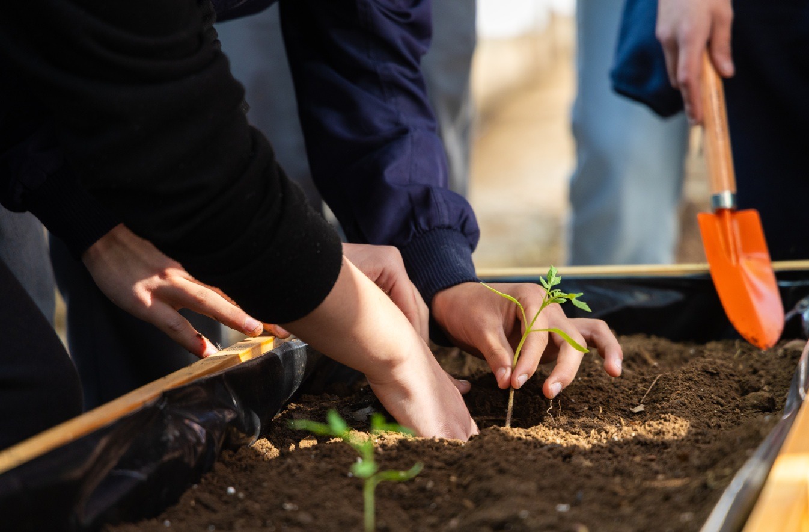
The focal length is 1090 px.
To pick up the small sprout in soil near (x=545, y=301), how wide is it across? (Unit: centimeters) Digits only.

8.7

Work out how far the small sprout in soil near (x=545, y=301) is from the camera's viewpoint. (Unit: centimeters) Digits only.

75.0

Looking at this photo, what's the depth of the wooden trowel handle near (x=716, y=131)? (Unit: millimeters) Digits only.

1052

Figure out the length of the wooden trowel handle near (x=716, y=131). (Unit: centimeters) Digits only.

13.6

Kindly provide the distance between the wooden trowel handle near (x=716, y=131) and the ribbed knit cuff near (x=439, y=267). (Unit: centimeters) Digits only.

33.5

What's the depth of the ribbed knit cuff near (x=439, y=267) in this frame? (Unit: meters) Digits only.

0.908

